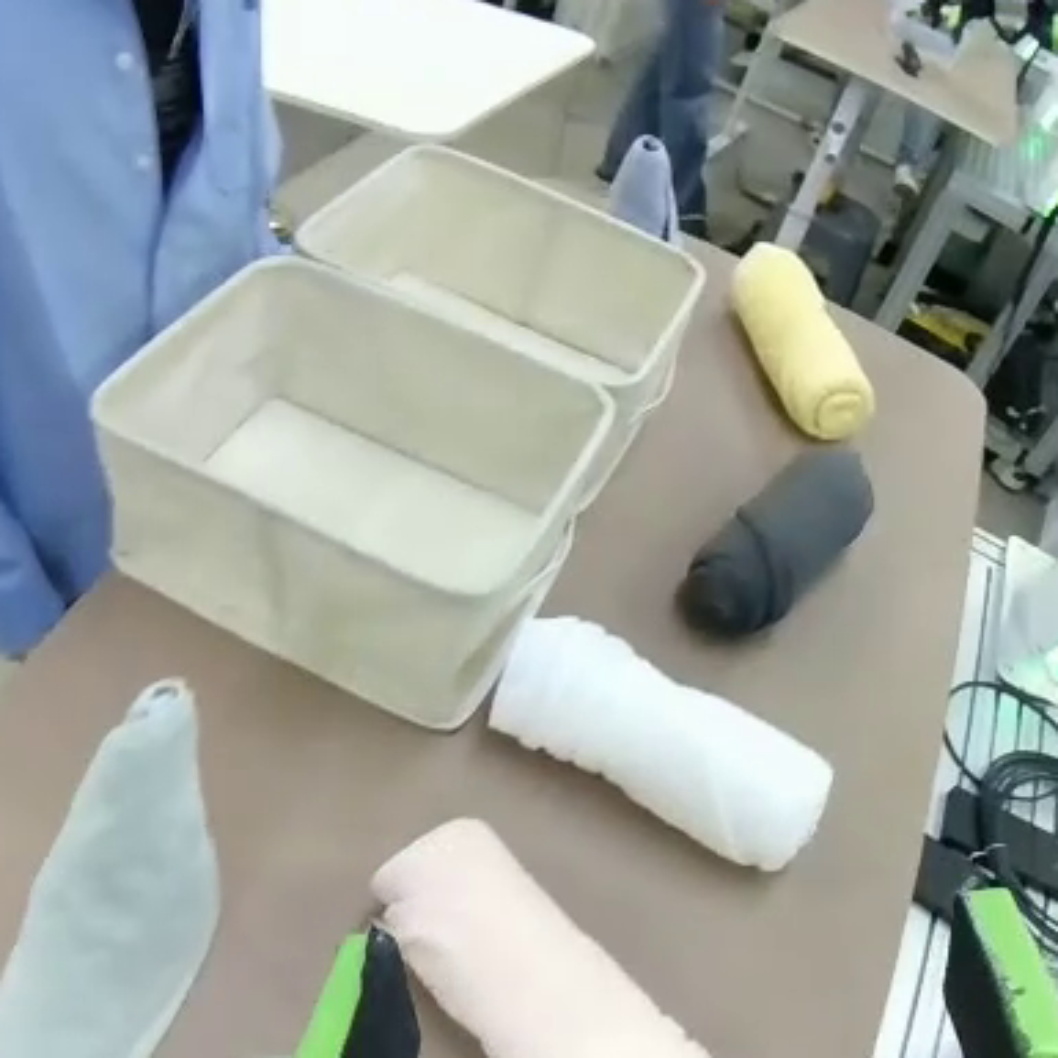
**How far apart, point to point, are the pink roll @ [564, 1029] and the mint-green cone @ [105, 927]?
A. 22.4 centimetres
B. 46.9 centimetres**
A

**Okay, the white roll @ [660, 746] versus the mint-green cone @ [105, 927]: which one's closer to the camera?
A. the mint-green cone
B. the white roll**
A

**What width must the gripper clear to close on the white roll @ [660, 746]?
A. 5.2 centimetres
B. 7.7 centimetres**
B

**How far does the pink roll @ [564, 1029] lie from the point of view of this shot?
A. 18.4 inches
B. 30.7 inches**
A

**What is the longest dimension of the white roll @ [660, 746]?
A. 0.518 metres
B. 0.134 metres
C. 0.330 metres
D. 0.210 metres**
D

